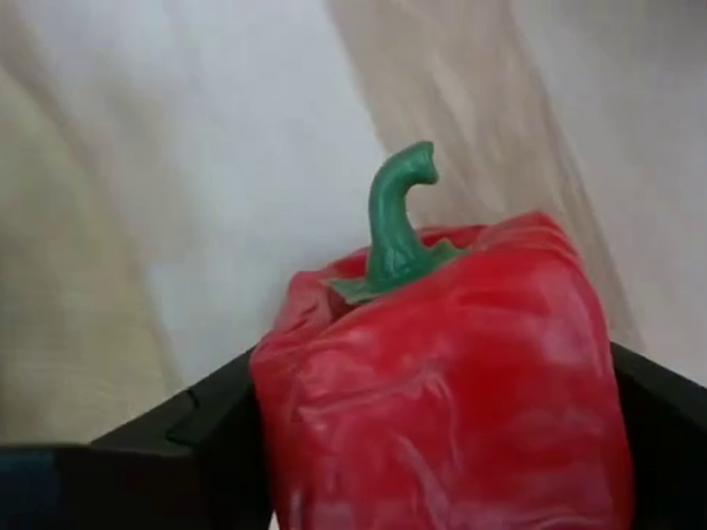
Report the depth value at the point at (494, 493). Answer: 64 mm.
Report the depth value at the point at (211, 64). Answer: 135 mm.
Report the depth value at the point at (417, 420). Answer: 66 mm.
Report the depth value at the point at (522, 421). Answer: 65 mm.
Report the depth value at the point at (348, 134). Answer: 129 mm.
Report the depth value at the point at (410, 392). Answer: 67 mm.
